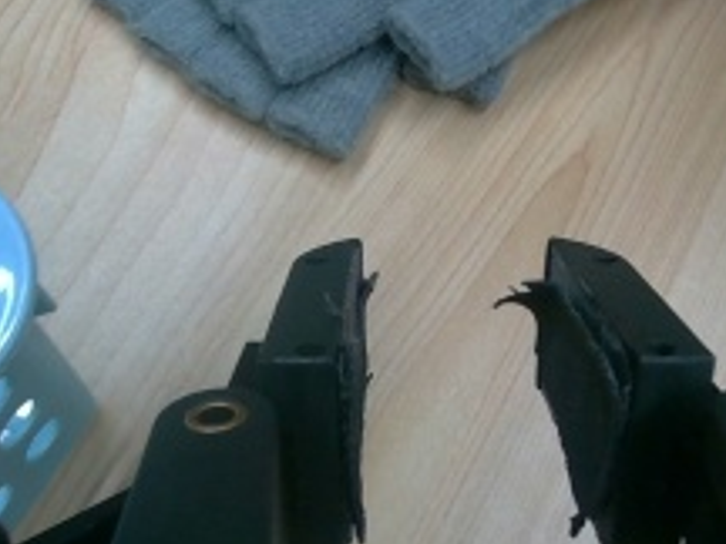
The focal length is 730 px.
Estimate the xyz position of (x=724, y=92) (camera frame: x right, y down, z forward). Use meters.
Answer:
(0.114, -0.057, 0.226)

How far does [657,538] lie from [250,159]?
15.0 centimetres

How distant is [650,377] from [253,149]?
0.148 meters

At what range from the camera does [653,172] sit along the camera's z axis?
0.694ft

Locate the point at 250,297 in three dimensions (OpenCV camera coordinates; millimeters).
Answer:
(-28, 7, 186)

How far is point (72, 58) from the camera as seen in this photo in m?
0.211

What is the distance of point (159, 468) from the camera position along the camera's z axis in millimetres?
67

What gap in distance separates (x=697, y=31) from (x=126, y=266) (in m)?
0.191

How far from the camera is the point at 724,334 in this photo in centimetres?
19.2

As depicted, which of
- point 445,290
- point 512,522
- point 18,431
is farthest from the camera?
point 445,290

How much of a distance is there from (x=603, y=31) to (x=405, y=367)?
0.428 feet

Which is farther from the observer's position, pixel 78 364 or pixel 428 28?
pixel 428 28

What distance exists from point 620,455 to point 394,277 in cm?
11.6

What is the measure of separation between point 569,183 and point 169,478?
167 mm

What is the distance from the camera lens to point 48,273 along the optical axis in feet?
0.605

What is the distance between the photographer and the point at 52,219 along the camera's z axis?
0.190 meters

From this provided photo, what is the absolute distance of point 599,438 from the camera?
0.083 m

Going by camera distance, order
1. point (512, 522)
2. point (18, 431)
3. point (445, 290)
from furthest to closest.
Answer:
point (445, 290) > point (512, 522) > point (18, 431)

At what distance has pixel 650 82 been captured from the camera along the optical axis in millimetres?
225

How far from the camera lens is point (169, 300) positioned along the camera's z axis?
0.604ft

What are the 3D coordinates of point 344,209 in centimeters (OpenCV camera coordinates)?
(-0.5, -1.6, 19.8)

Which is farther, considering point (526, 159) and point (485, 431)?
point (526, 159)
